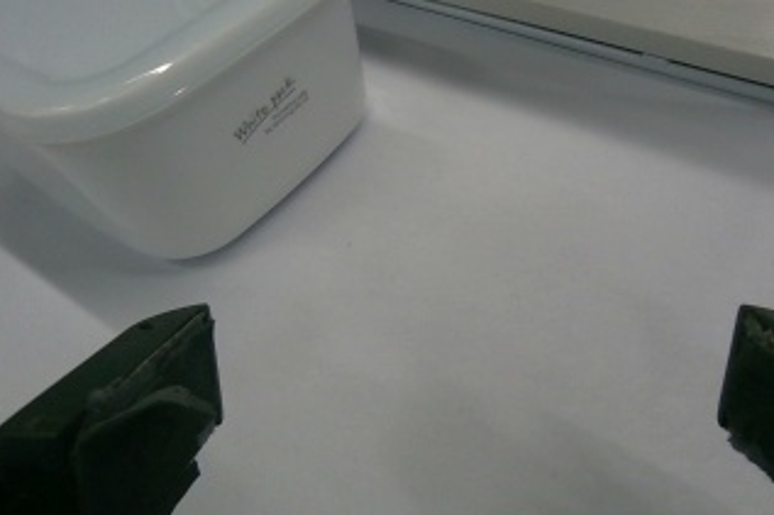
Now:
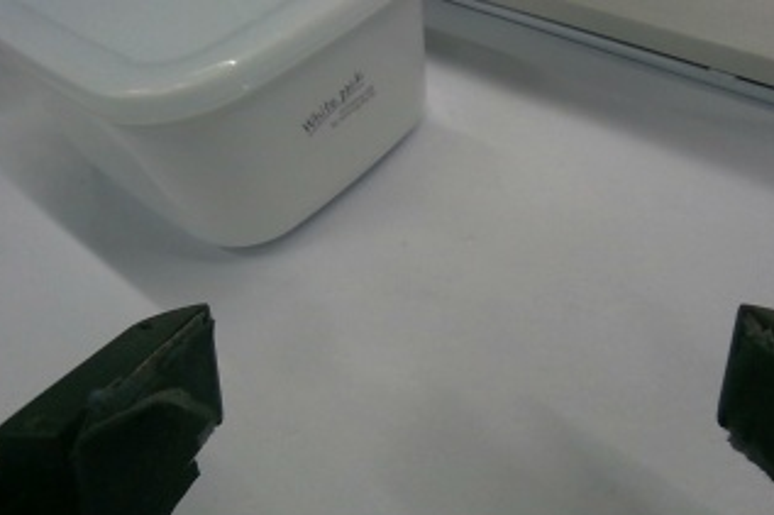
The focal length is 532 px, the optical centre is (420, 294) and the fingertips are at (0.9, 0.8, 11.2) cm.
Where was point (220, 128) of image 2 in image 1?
[149, 140]
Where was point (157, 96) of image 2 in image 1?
[81, 112]
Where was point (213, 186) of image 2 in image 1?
[148, 200]
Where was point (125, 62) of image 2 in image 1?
[46, 81]
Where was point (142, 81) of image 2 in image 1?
[65, 99]
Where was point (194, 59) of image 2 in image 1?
[117, 72]
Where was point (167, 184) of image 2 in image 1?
[101, 200]
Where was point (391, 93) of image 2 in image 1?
[326, 97]
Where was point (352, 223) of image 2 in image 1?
[298, 227]
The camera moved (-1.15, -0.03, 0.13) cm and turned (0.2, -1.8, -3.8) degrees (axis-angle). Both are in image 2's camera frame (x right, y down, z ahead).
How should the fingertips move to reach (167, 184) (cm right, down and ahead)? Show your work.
In image 1: (101, 200)
Lens distortion: small
Without the rotation = (101, 200) rotated by (-0.2, 1.8, 3.8) degrees = (130, 184)
Parallax in x = 130 - 167 = -37 px
Pixels from centre = 130 - 420 = -290 px
Depth = (focal length × move right - pixels from centre × move ahead) / parallax = (532 × (-1.15) - (-290) × 0.13) / (-37) = (-611.8 - (-37.7)) / (-37) = -574.1 / (-37) = 15.5 cm
Right of the camera = (x - centre x) × depth / focal length = (167 - 420) × 15.5 / 532 = -7.4 cm
Down from the camera = (y - centre y) × depth / focal length = (184 - 294) × 15.5 / 532 = -3.2 cm
Offset = (right, down, depth) - fingertips = (-7.4, -3.2, 15.5) - (0.9, 0.8, 11.2) = (-8.3, -4.0, 4.3) cm
Would closing now pinch that exact spot? no
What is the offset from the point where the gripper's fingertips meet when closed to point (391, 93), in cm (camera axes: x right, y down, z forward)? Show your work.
In image 1: (326, 97)
Lens distortion: small
Without the rotation = (326, 97) rotated by (-0.2, 1.8, 3.8) degrees = (356, 95)
Parallax in x = 356 - 391 = -35 px
Pixels from centre = 356 - 420 = -64 px
Depth = (focal length × move right - pixels from centre × move ahead) / parallax = (532 × (-1.15) - (-64) × 0.13) / (-35) = (-611.8 - (-8.32)) / (-35) = -603.48 / (-35) = 17.2 cm
Right of the camera = (x - centre x) × depth / focal length = (391 - 420) × 17.2 / 532 = -0.9 cm
Down from the camera = (y - centre y) × depth / focal length = (93 - 294) × 17.2 / 532 = -6.5 cm
Offset = (right, down, depth) - fingertips = (-0.9, -6.5, 17.2) - (0.9, 0.8, 11.2) = (-1.8, -7.3, 6.0) cm
Would closing now pinch that exact spot? no
